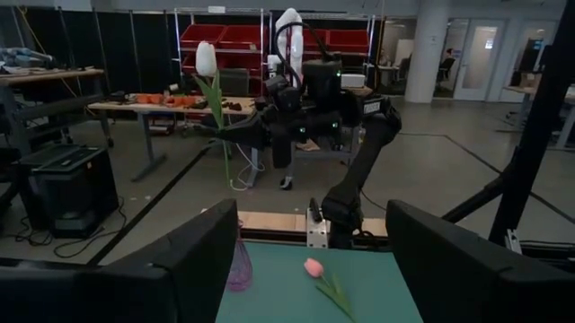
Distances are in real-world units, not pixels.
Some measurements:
- What distance is there between point (x=222, y=283) and point (x=137, y=242)? Roughly is fine. Say it as you would aloud.
- eight feet
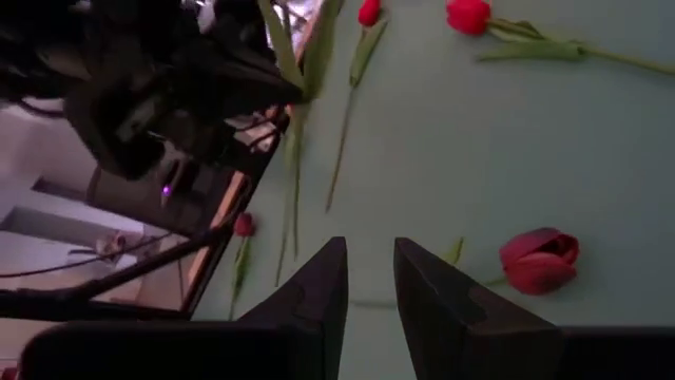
- What distance is there between point (x=129, y=135) and point (x=55, y=196)? Roughly is fine. Say it as you would aloud.
- twenty feet
